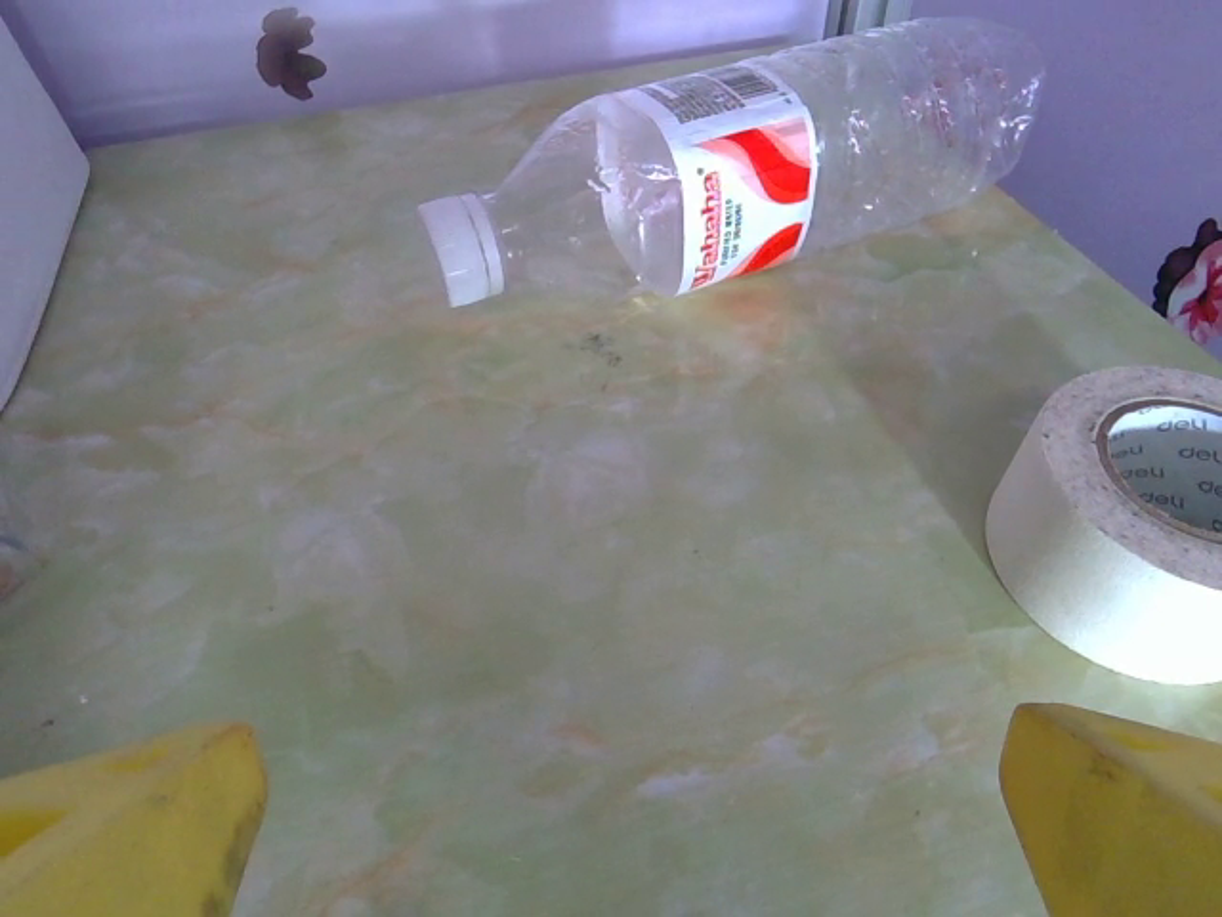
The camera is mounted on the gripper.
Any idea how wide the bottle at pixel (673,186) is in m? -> About 0.065 metres.
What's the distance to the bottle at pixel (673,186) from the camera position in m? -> That's 0.219 metres.
